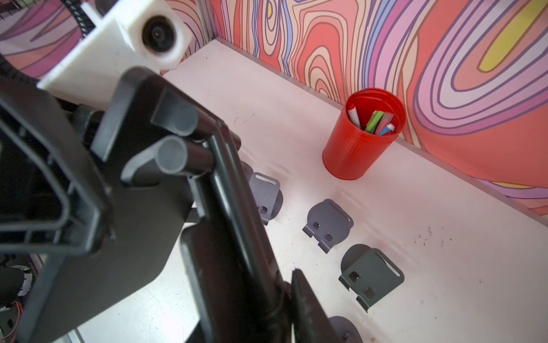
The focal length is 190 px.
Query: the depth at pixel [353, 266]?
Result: 328 mm.
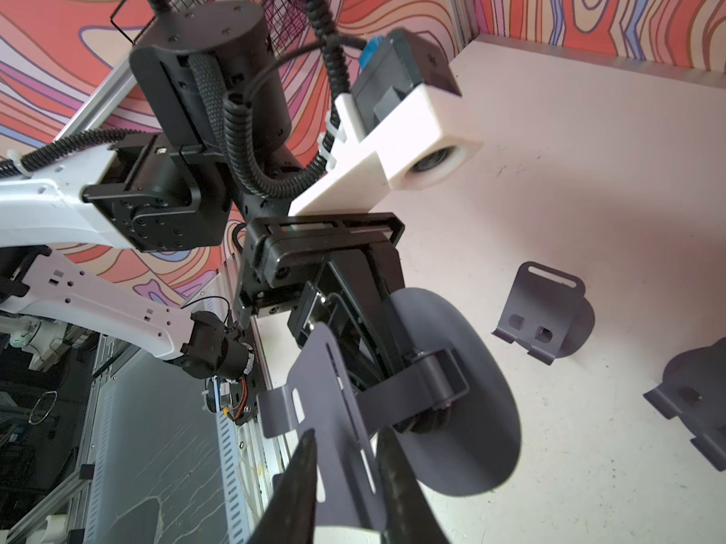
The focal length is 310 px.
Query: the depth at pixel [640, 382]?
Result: 305 mm.
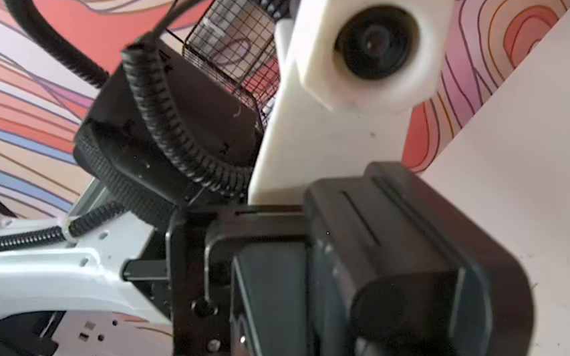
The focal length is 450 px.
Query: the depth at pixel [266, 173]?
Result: 155 mm.
